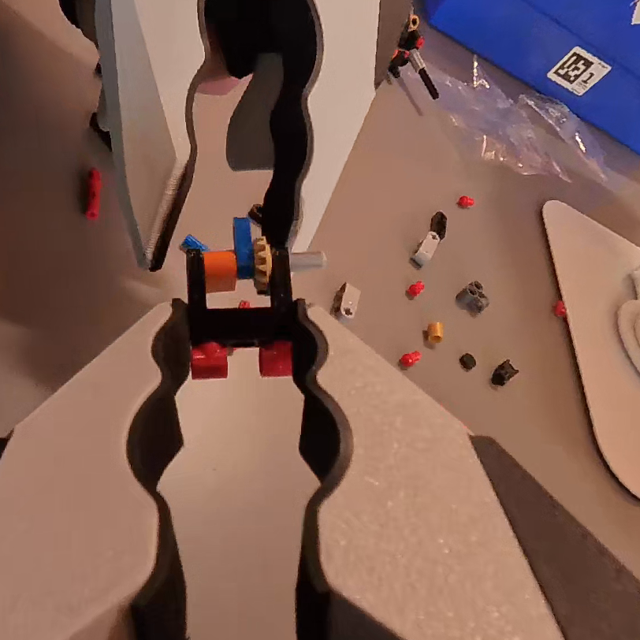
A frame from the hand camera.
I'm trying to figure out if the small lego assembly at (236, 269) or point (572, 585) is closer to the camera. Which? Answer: point (572, 585)
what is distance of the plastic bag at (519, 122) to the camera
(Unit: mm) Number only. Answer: 530
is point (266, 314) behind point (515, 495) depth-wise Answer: yes
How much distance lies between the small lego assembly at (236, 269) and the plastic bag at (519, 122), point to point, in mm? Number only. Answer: 433
